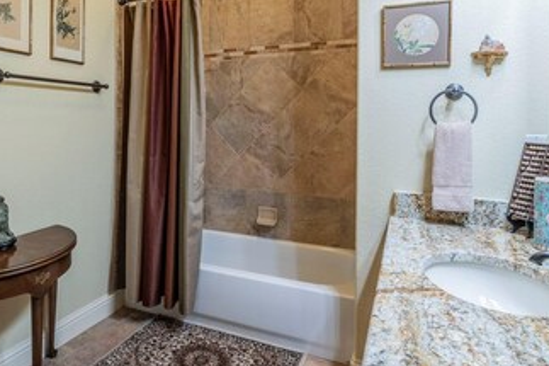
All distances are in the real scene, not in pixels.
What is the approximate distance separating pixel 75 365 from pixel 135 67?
159 cm

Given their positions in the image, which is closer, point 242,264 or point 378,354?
point 378,354

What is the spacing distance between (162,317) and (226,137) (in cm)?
123

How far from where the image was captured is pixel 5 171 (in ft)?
5.33

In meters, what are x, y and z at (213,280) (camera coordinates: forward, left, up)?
(2.22, 0.37, -0.51)

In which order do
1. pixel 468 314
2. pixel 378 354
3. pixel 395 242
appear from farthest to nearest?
pixel 395 242
pixel 468 314
pixel 378 354

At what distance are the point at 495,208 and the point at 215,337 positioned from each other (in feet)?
5.09

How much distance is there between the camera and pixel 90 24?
75.1 inches

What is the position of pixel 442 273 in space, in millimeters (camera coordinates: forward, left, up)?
(1274, -509, -252)

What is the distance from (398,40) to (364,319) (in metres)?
1.28

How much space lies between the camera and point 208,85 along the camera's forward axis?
265 cm

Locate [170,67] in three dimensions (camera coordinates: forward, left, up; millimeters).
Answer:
(2070, 636, 712)

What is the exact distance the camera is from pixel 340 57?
2338 mm

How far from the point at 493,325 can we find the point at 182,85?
1.76 meters

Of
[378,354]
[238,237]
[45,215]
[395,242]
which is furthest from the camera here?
[238,237]

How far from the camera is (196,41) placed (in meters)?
2.00

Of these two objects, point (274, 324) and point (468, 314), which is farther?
point (274, 324)

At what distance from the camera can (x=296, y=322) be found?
2.09m

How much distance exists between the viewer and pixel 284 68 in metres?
2.46

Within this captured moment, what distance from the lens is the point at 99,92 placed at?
207 cm

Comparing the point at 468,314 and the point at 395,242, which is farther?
the point at 395,242

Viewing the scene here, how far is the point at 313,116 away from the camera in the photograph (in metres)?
2.47

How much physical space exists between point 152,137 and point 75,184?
0.49 m
